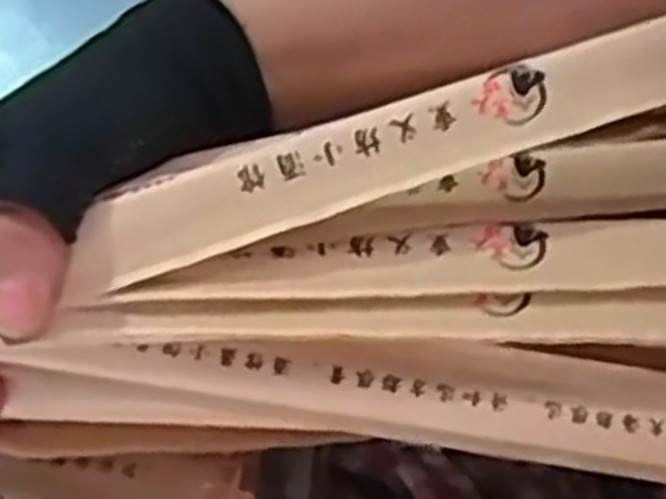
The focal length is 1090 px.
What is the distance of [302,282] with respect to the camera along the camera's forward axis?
12.62 inches

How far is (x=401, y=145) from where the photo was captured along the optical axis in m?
0.325

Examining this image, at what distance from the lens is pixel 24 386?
12.86 inches

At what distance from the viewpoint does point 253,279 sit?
1.052 feet

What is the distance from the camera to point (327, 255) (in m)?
0.326

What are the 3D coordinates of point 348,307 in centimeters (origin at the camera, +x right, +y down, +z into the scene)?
(0.5, 1.7, 31.7)

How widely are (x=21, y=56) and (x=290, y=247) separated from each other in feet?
0.889

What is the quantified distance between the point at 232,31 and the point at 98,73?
45mm

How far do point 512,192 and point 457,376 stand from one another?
66 mm

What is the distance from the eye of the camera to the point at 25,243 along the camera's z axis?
0.302m

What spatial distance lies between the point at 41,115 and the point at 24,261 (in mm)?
57

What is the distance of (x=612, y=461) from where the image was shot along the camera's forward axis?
0.321 m

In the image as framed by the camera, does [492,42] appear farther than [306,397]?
Yes

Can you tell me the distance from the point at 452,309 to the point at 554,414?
4.4cm

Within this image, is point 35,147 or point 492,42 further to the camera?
point 492,42

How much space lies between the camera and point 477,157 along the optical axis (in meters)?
0.326

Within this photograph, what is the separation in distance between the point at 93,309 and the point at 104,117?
60mm

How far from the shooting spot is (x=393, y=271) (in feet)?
1.066

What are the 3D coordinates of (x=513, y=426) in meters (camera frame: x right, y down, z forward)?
(0.054, 0.053, 0.321)

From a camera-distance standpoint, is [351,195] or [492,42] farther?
[492,42]

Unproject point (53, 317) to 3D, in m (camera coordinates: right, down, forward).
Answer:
(-0.078, 0.019, 0.310)
